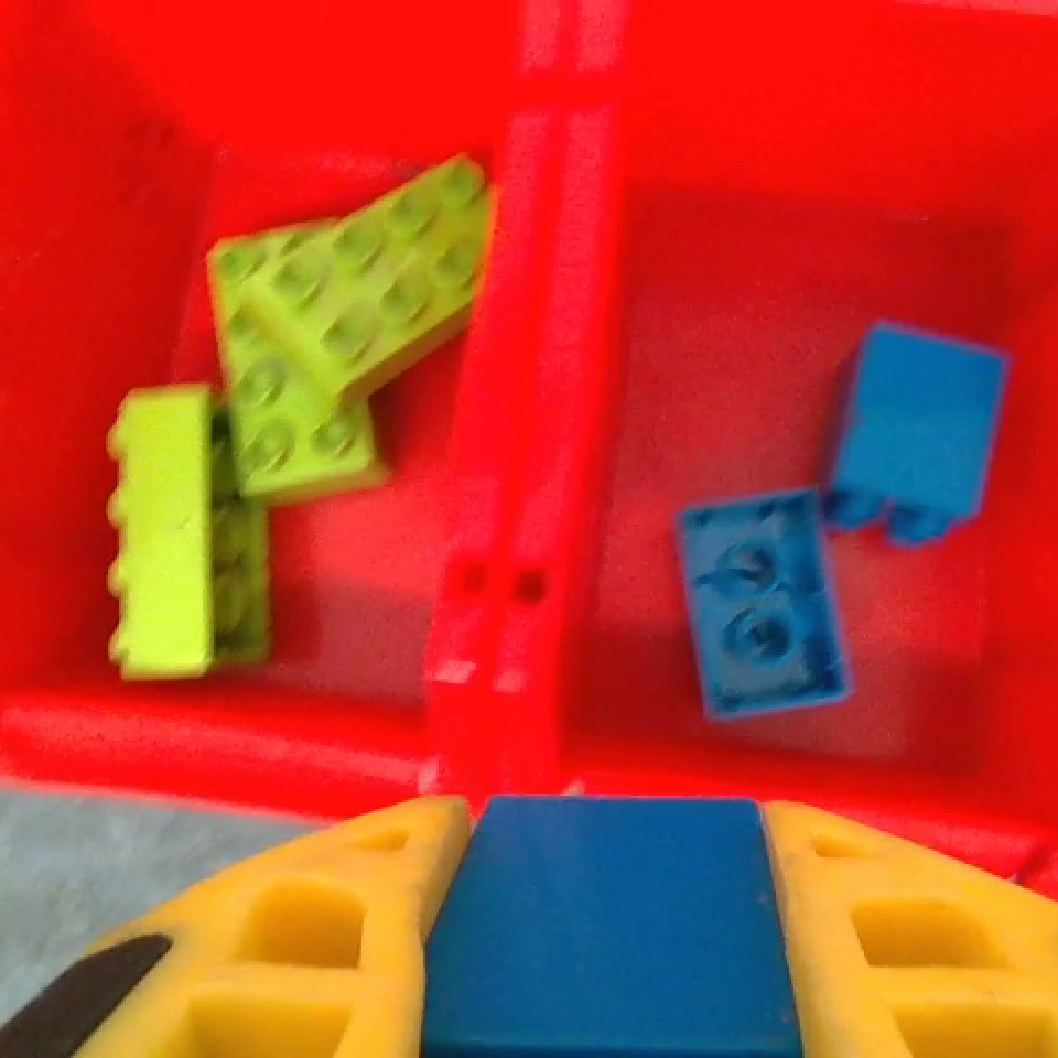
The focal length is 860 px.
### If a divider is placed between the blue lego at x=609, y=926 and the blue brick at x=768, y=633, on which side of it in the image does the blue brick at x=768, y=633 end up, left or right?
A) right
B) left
A)

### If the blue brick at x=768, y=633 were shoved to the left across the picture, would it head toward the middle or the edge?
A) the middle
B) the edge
A)

